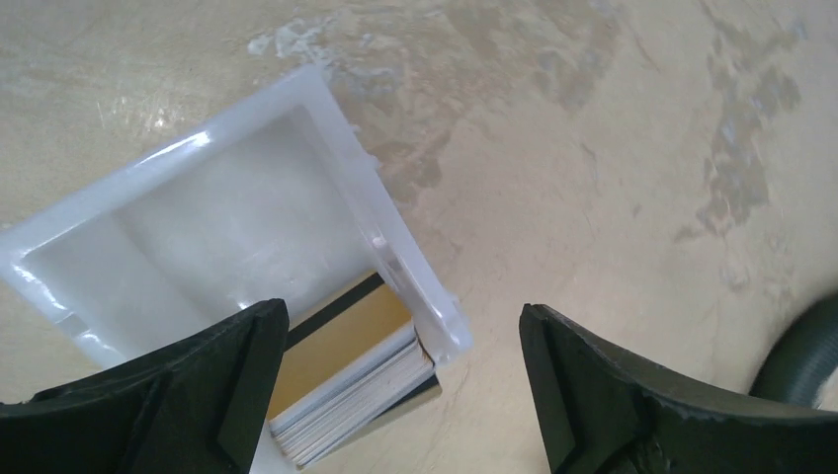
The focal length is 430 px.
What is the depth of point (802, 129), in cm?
37.9
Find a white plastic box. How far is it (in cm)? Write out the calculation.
Pixel: (248, 217)
Opposite edges: (101, 366), (393, 204)
Size in pixels = sqrt((393 - 101)^2 + (366 - 204)^2) = 334 px
Real size: about 17.7 cm
Distance from the camera = focal length * real size / size in pixels = 430 * 17.7 / 334 = 22.8 cm
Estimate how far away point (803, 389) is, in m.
0.419
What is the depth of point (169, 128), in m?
0.205
